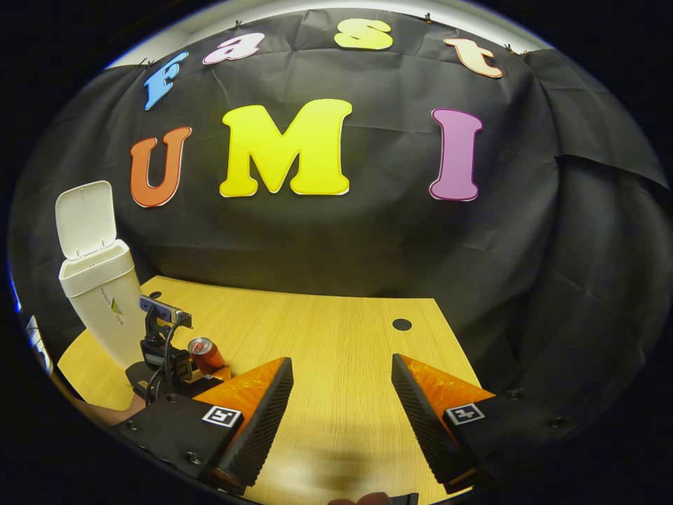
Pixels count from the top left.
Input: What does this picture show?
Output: A wide-angle view between two black and orange gripper fingers, looking over a wooden table towards a black curtain with colourful letters on it.
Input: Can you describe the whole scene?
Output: A fisheye camera looks past two gripper fingers with square markers at a light wooden table. On the left are a white bin with its lid raised, a red can and a small device with cables. Behind the table, a black curtain carries large colourful letters spelling "Fast UMI".
Input: Please tell me whether the desk seen at (342,351) or the point at (403,219) is farther from the camera. Tell me briefly.
Output: The more distant is the point at (403,219).
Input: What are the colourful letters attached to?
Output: A black cloth backdrop
Input: What is the Euclidean distance between the point at (259,174) and the desk seen at (342,351)? Tell me briefly.
Output: I get 548 mm.
